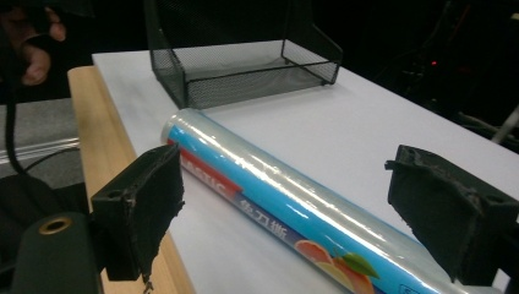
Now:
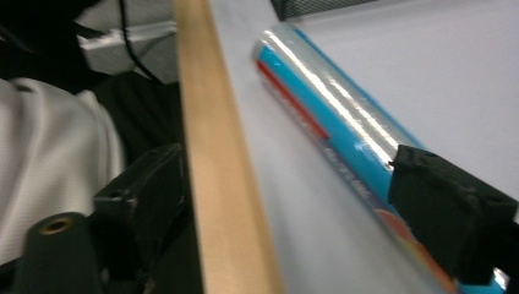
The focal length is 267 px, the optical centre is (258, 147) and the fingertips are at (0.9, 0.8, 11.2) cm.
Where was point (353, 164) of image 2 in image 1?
[268, 208]
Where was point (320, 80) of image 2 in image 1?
[229, 148]
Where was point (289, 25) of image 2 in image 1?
[195, 111]
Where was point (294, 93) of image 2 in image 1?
[206, 161]
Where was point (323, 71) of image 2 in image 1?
[233, 143]
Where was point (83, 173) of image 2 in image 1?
out of view
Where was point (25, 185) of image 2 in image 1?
out of view
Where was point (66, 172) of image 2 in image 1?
out of view
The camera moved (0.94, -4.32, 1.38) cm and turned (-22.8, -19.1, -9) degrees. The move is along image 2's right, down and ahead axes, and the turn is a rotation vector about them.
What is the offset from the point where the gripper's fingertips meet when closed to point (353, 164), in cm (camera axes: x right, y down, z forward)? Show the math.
Match in image 1: (268, 208)
Lens distortion: small
Without the rotation = (268, 208) rotated by (22.8, 19.1, 9) degrees = (360, 108)
Parallax in y = 108 - 164 = -56 px
Pixels from centre = 108 - 147 = -39 px
Depth = (focal length * move down - pixels from centre * move ahead) / parallax = (267 * (-4.32) - (-39) * 1.38) / (-56) = (-1153.44 - (-53.82)) / (-56) = -1099.62 / (-56) = 19.6 cm
Right of the camera = (x - centre x) * depth / focal length = (353 - 258) * 19.6 / 267 = 7.0 cm
Down from the camera = (y - centre y) * depth / focal length = (164 - 147) * 19.6 / 267 = 1.2 cm
Offset = (right, down, depth) - fingertips = (7.0, 1.2, 19.6) - (0.9, 0.8, 11.2) = (6.1, 0.4, 8.4) cm
Is that point where the fingertips would close? no
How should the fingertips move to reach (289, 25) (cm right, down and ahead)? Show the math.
Match in image 1: (195, 111)
Lens distortion: small
Without the rotation = (195, 111) rotated by (22.8, 19.1, 9) degrees = (300, -12)
Parallax in y = -12 - 25 = -37 px
Pixels from centre = -12 - 147 = -159 px
Depth = (focal length * move down - pixels from centre * move ahead) / parallax = (267 * (-4.32) - (-159) * 1.38) / (-37) = (-1153.44 - (-219.42)) / (-37) = -934.02 / (-37) = 25.2 cm
Right of the camera ~ 3.0 cm
Down from the camera ~ -11.7 cm
Offset = (right, down, depth) - fingertips = (3.0, -11.7, 25.2) - (0.9, 0.8, 11.2) = (2.1, -12.5, 14.0) cm
Is that point where the fingertips would close? no
